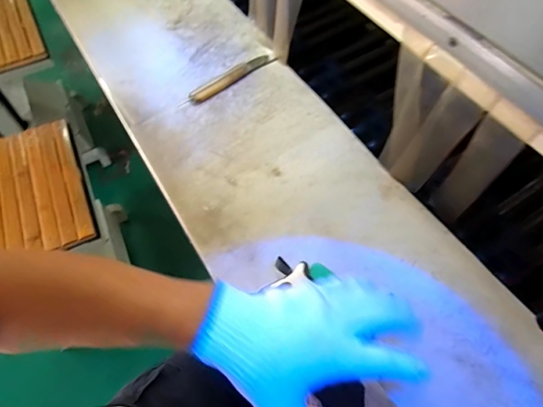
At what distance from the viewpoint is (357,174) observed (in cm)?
59.8

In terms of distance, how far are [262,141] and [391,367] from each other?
0.401 metres

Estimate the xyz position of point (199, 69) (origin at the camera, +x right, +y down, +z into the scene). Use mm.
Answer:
(-132, -245, 745)

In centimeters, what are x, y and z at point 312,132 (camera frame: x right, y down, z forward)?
(6.6, -11.4, 65.4)

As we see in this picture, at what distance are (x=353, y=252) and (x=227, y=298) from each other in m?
0.238

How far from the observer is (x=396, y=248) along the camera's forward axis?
53.5 cm

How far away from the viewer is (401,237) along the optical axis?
54.1 cm

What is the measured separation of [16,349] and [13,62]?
1132mm

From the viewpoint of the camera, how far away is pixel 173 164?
0.633 m

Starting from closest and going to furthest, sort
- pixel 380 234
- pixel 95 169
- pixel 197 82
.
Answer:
1. pixel 380 234
2. pixel 197 82
3. pixel 95 169

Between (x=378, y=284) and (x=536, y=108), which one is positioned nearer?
(x=536, y=108)

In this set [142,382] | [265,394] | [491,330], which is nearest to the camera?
[265,394]

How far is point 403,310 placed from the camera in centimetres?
38.8

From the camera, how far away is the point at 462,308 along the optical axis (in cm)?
49.0

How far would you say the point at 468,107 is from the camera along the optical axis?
0.424m

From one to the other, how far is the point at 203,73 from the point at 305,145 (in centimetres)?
25.2

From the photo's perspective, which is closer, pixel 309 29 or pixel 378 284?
pixel 378 284

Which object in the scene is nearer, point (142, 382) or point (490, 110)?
point (490, 110)

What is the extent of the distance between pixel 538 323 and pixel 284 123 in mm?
445

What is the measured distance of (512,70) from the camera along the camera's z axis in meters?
0.362

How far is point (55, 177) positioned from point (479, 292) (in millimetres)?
917

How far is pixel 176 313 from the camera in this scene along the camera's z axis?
0.338 meters

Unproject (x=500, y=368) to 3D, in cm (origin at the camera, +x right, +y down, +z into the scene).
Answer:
(25.6, 18.5, 45.1)
